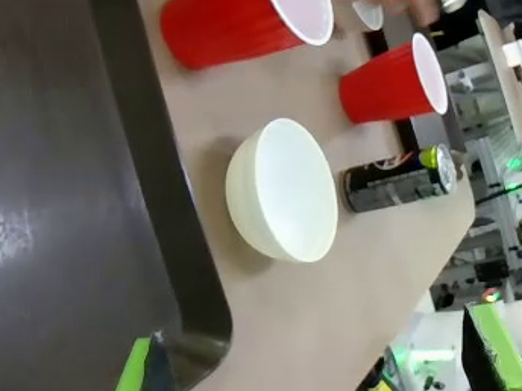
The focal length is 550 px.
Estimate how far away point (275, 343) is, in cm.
41.8
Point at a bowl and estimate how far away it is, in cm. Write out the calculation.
Location: (283, 202)
Edge pixels: (282, 118), (282, 259)
Apparent span = 259 - 118 = 141 px
Physical span ≈ 10.7 cm
Depth = focal length * physical span / apparent span = 550 * 10.7 / 141 = 41.7 cm
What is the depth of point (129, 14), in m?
0.349
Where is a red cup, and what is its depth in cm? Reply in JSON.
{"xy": [258, 2], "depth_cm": 35.1}
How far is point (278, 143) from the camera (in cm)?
42.5
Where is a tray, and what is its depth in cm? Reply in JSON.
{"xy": [6, 229], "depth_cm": 26.1}
